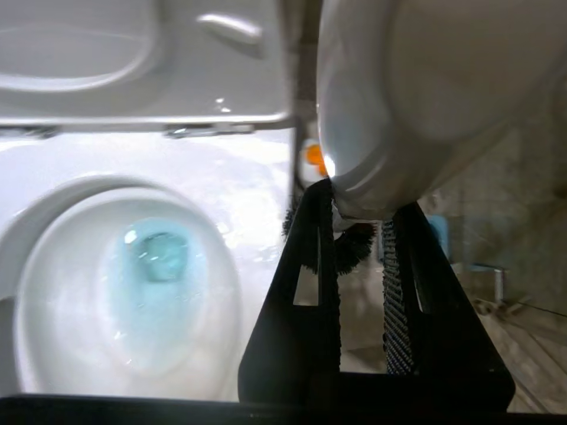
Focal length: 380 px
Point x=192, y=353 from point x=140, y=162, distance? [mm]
It comes to 295 mm.

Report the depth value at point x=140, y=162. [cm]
It's about 44.2 cm away.

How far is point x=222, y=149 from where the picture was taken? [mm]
Approximately 444 mm.

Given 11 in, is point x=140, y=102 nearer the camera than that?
nope

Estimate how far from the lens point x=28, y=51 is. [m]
It's roughly 0.317 m from the lens.

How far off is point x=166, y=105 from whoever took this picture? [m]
I'd say 0.366 m.

